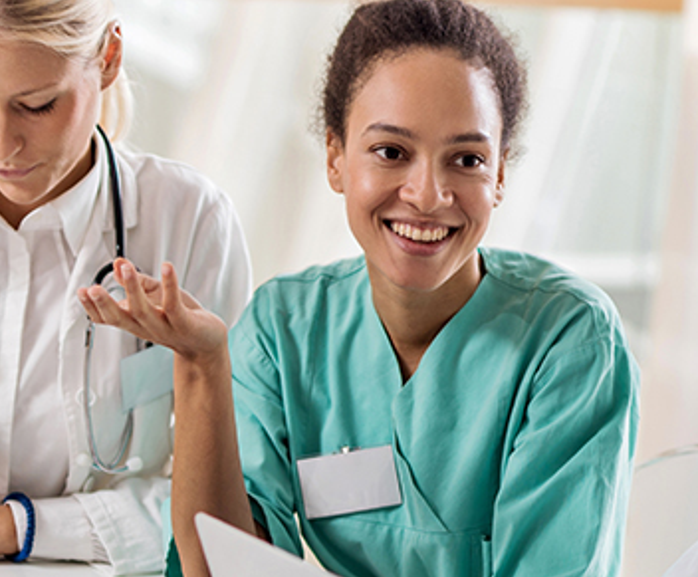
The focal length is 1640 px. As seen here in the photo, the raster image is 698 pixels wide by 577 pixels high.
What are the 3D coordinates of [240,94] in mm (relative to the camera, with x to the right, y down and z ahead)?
(-266, -482, 4178)

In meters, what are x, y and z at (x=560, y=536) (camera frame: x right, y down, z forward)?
(0.26, 0.31, 2.00)

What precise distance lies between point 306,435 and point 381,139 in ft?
1.38

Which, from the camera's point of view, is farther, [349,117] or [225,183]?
[225,183]

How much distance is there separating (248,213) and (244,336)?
202 cm

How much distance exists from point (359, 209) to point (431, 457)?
34 centimetres

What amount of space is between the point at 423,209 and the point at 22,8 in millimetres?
608

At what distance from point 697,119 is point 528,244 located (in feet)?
3.12

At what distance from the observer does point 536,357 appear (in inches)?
82.8

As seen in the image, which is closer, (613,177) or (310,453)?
(310,453)

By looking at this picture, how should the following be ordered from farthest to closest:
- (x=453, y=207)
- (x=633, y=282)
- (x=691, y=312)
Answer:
(x=633, y=282), (x=691, y=312), (x=453, y=207)

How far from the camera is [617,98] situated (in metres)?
4.08

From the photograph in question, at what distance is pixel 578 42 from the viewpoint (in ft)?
13.3

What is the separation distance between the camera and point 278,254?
425 cm

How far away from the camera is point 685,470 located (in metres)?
2.40

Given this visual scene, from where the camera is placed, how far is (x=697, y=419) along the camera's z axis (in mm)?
3647

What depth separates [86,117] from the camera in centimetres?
236

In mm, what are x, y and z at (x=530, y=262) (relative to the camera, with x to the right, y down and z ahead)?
(249, -36, 2252)

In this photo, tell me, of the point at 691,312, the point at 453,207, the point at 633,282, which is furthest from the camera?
the point at 633,282

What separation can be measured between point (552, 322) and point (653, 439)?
1732mm

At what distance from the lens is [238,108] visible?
13.8ft

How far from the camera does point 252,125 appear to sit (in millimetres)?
4261

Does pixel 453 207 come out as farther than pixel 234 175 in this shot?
No
